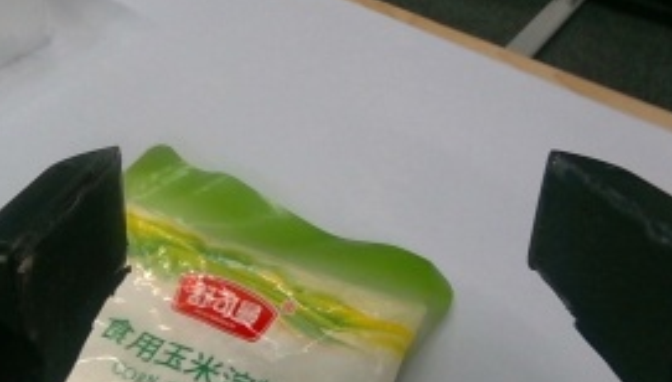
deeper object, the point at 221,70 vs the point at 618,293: point at 221,70
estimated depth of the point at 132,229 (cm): 22.5
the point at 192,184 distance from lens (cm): 24.7
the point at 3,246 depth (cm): 5.9
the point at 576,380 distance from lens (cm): 22.1
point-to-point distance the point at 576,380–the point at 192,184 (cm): 17.6
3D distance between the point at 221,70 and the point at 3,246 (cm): 28.2
